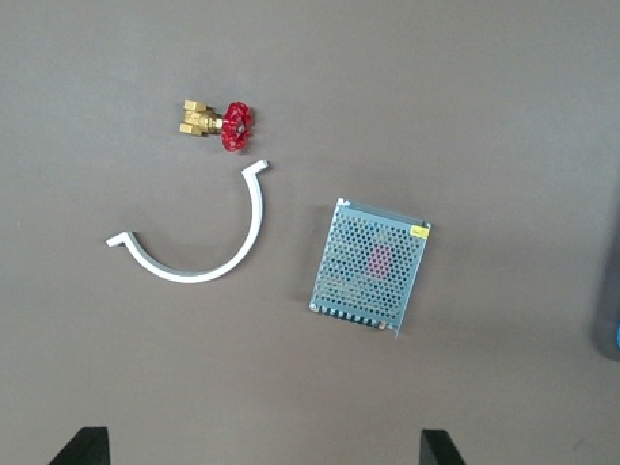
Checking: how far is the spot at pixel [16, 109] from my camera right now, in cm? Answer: I'd estimate 58.7 cm.
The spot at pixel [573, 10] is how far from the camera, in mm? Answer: The spot at pixel [573, 10] sits about 554 mm away.
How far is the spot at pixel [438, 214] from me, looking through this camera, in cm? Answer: Roughly 58.4 cm.
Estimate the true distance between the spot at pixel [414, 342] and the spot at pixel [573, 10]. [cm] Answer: It's about 38.8 cm.
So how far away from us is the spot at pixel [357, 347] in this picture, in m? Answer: 0.605 m, roughly.
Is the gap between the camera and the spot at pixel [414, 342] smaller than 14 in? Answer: Nope
